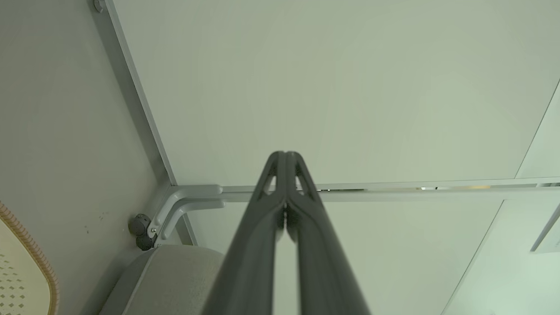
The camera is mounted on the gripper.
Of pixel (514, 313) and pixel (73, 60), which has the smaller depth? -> pixel (73, 60)
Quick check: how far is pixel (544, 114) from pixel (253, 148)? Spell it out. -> eighty-two centimetres
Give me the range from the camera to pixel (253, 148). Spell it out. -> eighty-five centimetres
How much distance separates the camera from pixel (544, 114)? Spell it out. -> seventy-two centimetres
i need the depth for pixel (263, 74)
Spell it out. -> seventy-one centimetres
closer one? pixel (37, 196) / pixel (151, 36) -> pixel (37, 196)
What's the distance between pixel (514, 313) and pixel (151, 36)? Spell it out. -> one hundred ninety-eight centimetres
